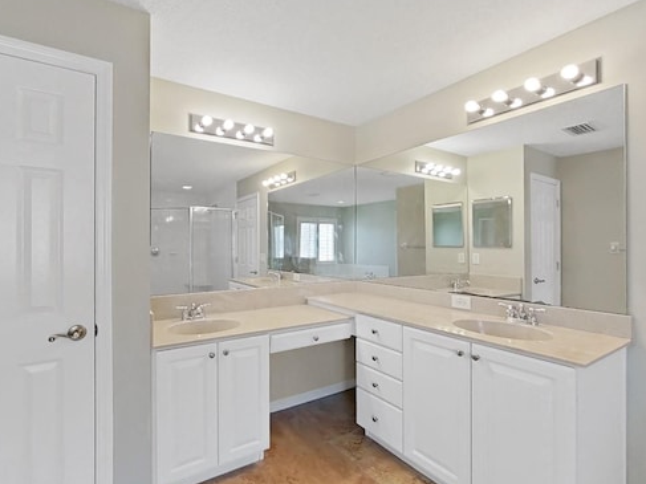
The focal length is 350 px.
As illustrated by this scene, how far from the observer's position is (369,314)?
7.61 ft

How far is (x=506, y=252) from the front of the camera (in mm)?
2342

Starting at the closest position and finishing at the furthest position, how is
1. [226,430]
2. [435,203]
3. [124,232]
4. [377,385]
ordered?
[124,232] < [226,430] < [377,385] < [435,203]

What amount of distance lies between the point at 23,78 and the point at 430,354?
7.57 feet

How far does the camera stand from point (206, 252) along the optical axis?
95.1 inches

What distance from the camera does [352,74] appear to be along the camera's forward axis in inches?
92.9

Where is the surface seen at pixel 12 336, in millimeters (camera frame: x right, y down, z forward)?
(-1264, 384, 1294)

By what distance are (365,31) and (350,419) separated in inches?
103

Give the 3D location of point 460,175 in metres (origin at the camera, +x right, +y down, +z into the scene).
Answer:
(0.96, -0.47, 2.58)

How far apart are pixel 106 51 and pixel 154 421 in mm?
1772

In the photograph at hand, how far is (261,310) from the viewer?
103 inches

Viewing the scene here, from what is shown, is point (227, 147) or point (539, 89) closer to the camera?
point (539, 89)

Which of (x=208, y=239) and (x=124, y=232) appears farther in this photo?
(x=208, y=239)

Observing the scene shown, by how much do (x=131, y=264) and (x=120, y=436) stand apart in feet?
2.62

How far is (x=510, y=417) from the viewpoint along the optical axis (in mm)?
1637

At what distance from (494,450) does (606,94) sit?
1792mm

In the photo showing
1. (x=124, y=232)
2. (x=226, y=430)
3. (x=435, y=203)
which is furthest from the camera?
(x=435, y=203)

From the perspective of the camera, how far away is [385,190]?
3133 millimetres

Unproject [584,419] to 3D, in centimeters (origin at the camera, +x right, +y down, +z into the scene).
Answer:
(101, 70, 148)

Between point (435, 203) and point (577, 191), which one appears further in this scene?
point (435, 203)

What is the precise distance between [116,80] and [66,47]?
216 millimetres

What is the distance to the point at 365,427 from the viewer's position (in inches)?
93.7

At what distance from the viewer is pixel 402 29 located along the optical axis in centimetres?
189
